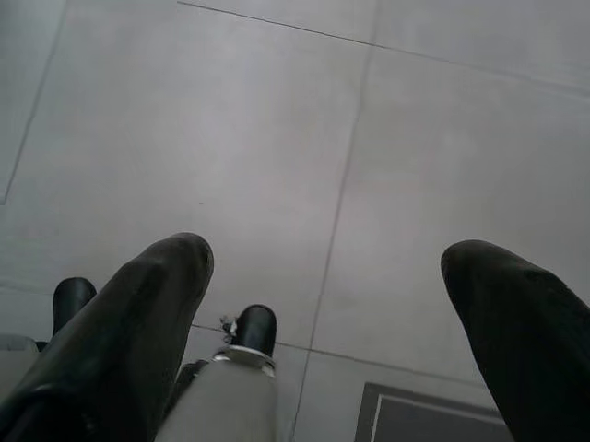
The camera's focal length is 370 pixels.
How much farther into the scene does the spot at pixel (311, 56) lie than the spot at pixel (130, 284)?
608 millimetres
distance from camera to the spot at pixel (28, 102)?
658 millimetres
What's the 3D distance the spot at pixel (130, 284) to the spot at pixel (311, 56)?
682 millimetres
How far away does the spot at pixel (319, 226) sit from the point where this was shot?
649 millimetres
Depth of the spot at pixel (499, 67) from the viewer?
686 millimetres
